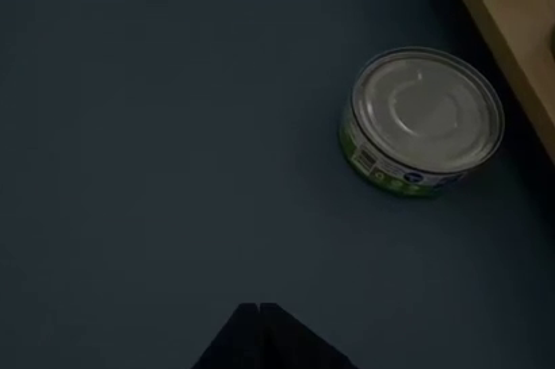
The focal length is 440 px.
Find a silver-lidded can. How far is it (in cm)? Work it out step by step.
Pixel: (423, 123)
Edges: (352, 94), (492, 154)
Apparent size = √((492 - 352)² + (154 - 94)²) = 152 px
Physical size ≈ 8.2 cm
Distance from the camera = focal length · physical size / apparent size = 440 · 8.2 / 152 = 23.7 cm
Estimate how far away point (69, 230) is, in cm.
24.9
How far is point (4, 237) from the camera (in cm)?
24.7
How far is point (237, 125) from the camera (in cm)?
27.9
